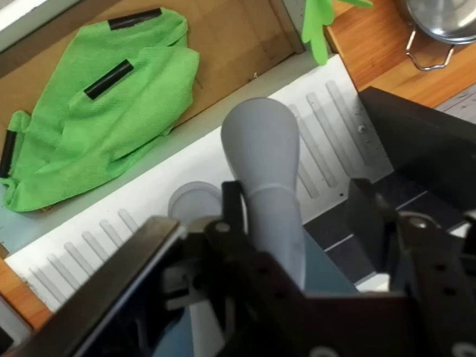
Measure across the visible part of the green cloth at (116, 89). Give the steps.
Real size ≈ 23.0 cm
Endpoints: (22, 211), (177, 13)
Size in pixels = sqrt((177 - 22)^2 + (211 - 13)^2) = 251 px
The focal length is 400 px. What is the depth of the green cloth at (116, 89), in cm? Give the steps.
Distance = focal length * real size / size in pixels = 400 * 23.0 / 251 = 36.7 cm
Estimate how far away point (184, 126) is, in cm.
38.4
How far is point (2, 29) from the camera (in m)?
0.291
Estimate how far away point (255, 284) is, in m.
0.090
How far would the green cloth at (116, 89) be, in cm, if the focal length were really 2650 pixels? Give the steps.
Distance = focal length * real size / size in pixels = 2650 * 23.0 / 251 = 242.8 cm
